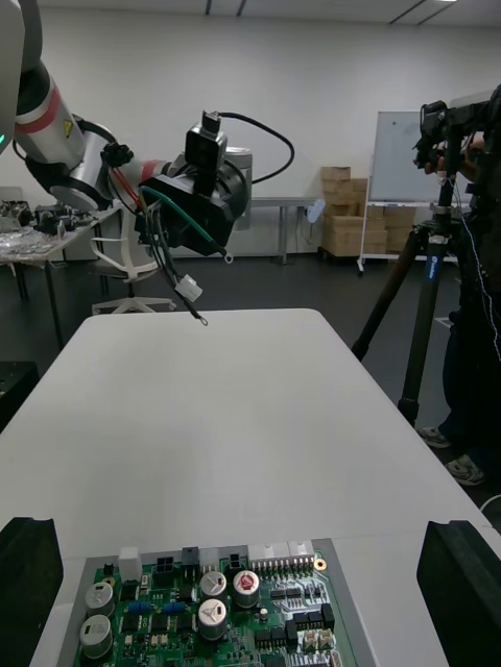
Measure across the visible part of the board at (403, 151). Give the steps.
Physical size ≈ 94.0 cm
Edge pixels: (403, 112), (403, 202)
Size in the image = 202 − 112 = 90 px
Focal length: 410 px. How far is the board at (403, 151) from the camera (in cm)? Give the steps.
Distance from the camera = focal length × physical size ÷ size in the image = 410 × 94.0 ÷ 90 = 428.2 cm
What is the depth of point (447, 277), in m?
4.38
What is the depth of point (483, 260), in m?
0.92
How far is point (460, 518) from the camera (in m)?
0.52
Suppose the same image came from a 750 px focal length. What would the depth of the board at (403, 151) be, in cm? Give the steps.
Distance from the camera = focal length × physical size ÷ size in the image = 750 × 94.0 ÷ 90 = 783.3 cm
